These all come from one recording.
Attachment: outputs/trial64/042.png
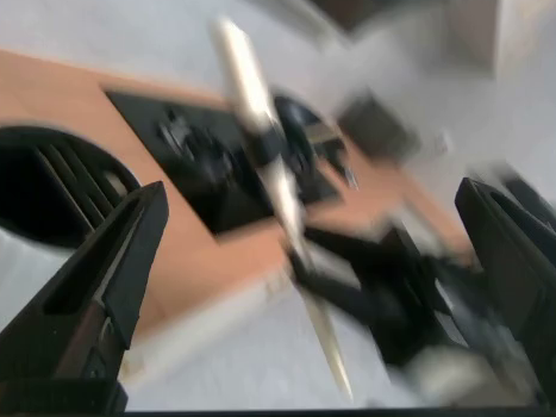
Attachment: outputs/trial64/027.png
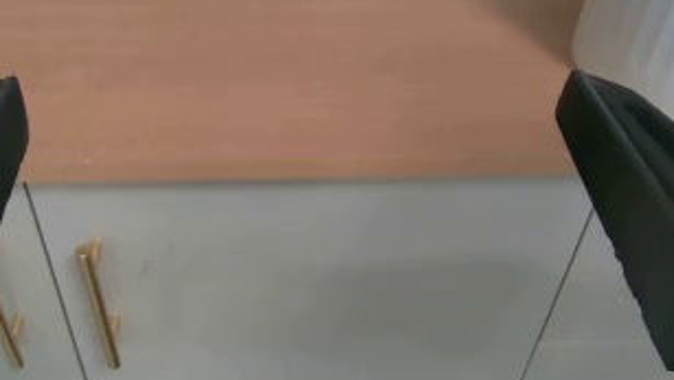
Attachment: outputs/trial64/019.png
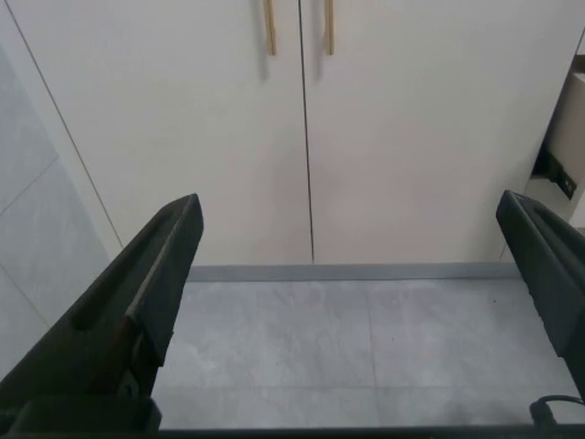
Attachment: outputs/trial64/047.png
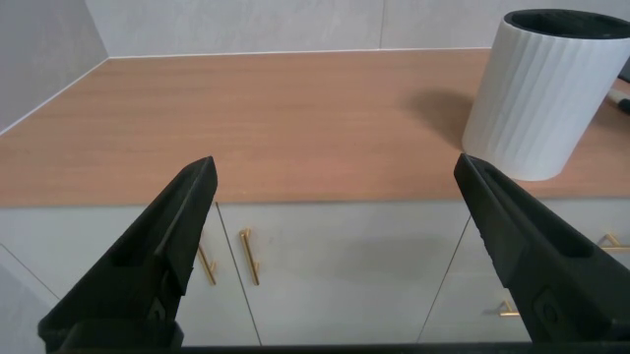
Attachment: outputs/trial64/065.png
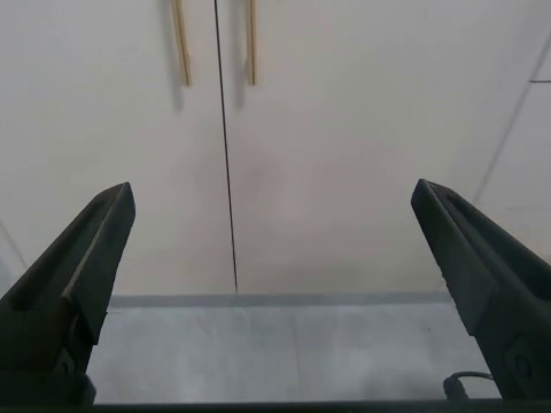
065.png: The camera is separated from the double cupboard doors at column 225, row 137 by 54.2cm.
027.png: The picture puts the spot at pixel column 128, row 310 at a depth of 58.8cm.
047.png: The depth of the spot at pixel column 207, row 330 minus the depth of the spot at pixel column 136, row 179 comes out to 37.5cm.
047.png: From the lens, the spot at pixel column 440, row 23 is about 87.5cm away.
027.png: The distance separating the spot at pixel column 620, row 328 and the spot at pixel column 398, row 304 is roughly 20.5cm.
